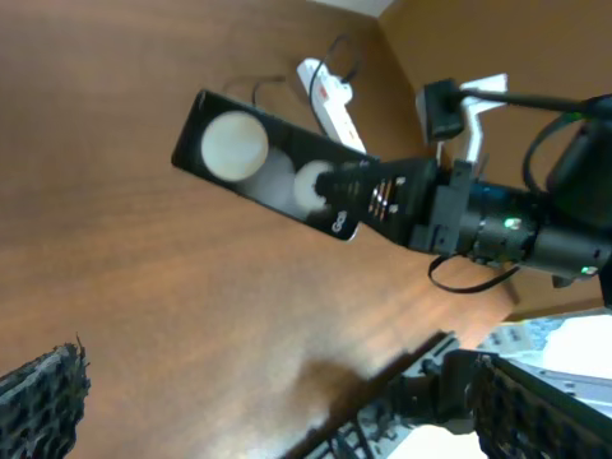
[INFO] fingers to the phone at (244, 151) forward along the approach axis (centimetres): 27.0
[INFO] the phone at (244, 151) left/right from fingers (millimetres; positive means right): -36
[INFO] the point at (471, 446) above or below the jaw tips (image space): below
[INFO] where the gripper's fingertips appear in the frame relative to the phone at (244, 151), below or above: below
